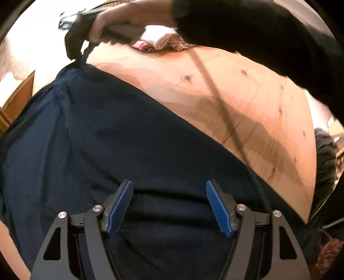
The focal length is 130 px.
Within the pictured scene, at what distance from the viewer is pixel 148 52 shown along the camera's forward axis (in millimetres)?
318
